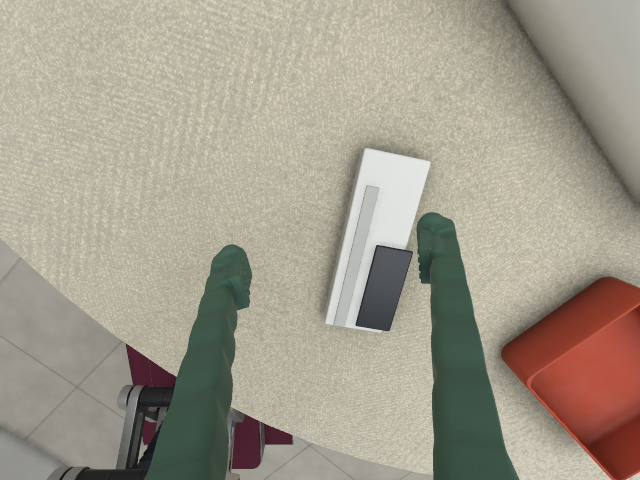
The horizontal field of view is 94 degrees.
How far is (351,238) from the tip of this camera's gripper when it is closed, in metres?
0.08

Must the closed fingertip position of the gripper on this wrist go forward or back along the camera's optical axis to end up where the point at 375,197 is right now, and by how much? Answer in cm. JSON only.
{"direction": "forward", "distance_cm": 6.7}

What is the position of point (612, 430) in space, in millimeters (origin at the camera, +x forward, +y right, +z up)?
(332, 328, -213)

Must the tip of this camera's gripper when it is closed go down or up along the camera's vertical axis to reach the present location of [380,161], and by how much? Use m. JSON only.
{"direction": "up", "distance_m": 0.067}

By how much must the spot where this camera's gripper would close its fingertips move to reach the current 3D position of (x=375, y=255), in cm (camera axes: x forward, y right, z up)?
(8.0, 4.1, -0.9)

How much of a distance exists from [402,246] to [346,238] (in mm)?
49

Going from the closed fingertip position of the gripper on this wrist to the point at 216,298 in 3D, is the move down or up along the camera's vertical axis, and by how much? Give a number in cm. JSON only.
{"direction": "down", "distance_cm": 2.0}

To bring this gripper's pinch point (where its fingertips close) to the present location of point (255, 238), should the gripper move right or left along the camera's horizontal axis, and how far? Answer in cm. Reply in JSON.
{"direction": "left", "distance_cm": 6.5}

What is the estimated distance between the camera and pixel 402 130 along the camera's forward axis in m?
0.24

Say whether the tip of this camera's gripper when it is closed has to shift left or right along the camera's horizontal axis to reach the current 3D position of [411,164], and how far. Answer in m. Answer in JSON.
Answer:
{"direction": "right", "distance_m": 0.066}

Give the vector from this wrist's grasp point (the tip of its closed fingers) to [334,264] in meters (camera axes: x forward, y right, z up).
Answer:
(0.104, 0.007, -0.018)

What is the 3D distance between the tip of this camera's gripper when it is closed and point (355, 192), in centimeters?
8.3

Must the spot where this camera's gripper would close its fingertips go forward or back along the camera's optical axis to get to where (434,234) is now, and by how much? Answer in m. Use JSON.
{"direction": "back", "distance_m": 0.031}

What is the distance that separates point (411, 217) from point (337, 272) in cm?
7.8

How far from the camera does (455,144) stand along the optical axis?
24.9 cm

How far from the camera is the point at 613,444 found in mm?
324

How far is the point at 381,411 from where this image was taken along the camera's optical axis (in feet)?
1.08

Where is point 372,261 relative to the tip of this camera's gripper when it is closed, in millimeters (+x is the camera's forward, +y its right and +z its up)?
(82, 39, -14)

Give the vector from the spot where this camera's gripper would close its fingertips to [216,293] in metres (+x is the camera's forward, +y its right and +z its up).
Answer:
(-0.045, -0.051, -0.019)

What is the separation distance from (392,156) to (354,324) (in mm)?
152
